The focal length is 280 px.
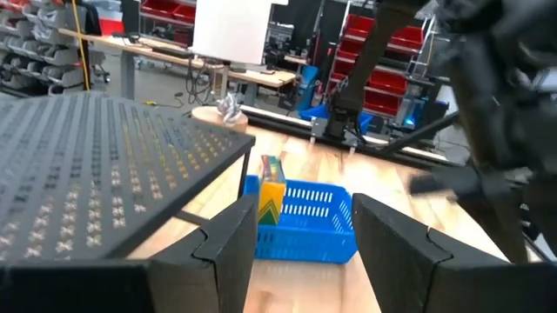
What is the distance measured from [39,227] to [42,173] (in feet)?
0.18

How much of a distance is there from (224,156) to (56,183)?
12.2cm

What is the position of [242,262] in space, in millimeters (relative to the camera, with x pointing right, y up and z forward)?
(-11, -30, 81)

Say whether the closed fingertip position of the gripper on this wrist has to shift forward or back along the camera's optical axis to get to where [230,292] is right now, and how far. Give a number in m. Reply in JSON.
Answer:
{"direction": "back", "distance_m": 0.040}

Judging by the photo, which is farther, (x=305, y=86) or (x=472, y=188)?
(x=305, y=86)

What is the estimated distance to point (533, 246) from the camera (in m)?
0.48

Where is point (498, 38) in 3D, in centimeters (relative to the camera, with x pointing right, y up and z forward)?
(17.5, 9.7, 22.4)

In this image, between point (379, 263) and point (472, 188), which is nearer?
point (379, 263)

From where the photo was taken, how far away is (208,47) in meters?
0.59

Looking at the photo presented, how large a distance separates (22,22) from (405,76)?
153.27 inches

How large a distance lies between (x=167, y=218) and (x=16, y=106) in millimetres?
210

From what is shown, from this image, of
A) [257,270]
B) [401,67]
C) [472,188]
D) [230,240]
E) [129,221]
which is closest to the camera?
[230,240]

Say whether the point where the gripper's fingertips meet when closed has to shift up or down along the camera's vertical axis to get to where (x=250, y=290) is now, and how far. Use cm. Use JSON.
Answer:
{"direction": "down", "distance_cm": 11.8}

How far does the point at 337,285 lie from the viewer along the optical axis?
1.052 feet

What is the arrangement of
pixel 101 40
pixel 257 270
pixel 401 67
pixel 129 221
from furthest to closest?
1. pixel 401 67
2. pixel 101 40
3. pixel 257 270
4. pixel 129 221

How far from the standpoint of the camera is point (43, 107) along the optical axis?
266mm

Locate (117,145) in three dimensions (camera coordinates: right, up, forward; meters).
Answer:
(-0.133, 0.011, 0.229)

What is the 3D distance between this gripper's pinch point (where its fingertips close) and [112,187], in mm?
135

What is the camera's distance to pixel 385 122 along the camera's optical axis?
3774 mm

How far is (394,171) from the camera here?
676 mm

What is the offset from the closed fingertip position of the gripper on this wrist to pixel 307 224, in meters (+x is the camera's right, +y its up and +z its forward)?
(0.029, -0.076, 0.296)

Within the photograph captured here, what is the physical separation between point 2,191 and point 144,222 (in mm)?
79

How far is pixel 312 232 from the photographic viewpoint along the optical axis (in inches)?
12.26

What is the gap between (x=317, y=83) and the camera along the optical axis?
3530mm

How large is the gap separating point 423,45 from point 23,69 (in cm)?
437.6

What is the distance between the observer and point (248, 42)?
603 millimetres

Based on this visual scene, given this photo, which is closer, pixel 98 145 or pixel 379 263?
pixel 379 263
